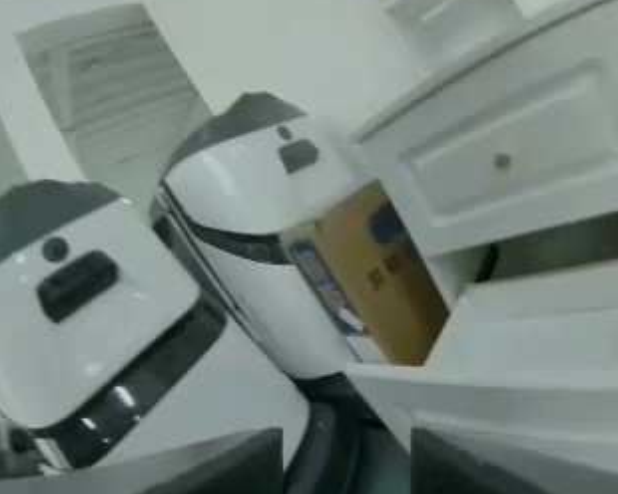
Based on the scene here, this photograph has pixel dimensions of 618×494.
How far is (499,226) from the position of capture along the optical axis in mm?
365

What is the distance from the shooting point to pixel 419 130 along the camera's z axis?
382 millimetres

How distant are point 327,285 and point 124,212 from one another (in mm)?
495

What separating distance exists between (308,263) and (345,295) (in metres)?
0.101

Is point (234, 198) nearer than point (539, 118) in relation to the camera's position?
No

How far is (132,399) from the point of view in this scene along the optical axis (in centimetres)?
47.7

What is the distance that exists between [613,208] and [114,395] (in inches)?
31.49

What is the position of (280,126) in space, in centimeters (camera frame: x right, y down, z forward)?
(-9.1, -36.4, 89.6)

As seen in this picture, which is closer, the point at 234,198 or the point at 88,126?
the point at 234,198

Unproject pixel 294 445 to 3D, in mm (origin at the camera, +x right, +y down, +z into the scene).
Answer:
(-48, 491, 655)

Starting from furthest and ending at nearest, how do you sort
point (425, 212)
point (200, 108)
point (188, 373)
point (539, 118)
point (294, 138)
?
point (200, 108)
point (294, 138)
point (188, 373)
point (425, 212)
point (539, 118)

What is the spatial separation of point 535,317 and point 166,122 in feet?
13.308

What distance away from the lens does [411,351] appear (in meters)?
0.598

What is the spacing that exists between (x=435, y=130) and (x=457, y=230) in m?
0.148

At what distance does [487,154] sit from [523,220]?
9.9cm

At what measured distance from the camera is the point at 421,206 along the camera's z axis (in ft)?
1.438

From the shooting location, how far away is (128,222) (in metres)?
0.652

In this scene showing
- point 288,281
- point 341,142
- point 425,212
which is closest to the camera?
point 425,212

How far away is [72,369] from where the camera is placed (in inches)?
17.18

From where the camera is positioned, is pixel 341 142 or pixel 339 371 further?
pixel 341 142

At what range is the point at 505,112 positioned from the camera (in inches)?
11.65

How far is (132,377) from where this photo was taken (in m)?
0.497

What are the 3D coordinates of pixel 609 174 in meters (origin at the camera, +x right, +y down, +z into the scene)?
(0.328, -0.094, 0.239)
